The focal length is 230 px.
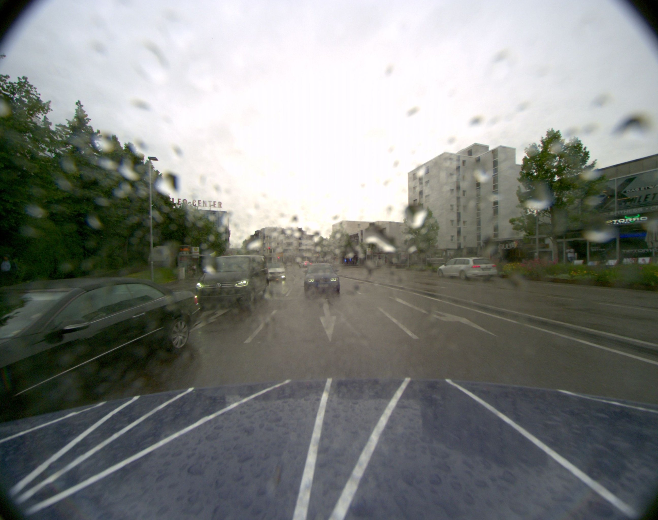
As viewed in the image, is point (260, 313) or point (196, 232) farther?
point (196, 232)

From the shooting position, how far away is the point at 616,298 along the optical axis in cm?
801

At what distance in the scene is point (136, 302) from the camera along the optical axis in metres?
3.61

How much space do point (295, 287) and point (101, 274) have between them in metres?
17.6

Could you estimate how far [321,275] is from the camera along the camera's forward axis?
448 inches

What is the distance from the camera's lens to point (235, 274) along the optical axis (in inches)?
333

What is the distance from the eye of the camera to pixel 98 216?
18.5 meters

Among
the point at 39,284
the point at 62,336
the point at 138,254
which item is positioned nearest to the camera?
the point at 62,336

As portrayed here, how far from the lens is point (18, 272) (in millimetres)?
11069

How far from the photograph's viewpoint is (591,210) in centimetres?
1877

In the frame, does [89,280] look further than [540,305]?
Yes

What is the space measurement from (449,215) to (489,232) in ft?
24.6

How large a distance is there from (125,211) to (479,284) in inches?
1290

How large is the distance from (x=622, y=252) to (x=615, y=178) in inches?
220

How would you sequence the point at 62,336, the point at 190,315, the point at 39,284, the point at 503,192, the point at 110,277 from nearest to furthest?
the point at 62,336 → the point at 190,315 → the point at 39,284 → the point at 110,277 → the point at 503,192

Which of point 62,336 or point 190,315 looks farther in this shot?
point 190,315

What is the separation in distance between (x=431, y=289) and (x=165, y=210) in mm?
30810

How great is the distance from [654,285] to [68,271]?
1238 inches

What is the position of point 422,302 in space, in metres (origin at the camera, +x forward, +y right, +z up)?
(8.38, 3.33, -1.45)

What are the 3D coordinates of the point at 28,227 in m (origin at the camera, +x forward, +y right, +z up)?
(13.26, -17.31, 1.98)

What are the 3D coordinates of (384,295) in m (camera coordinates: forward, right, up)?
(10.03, 2.38, -1.45)

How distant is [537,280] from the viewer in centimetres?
1273

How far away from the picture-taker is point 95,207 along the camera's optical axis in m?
19.7
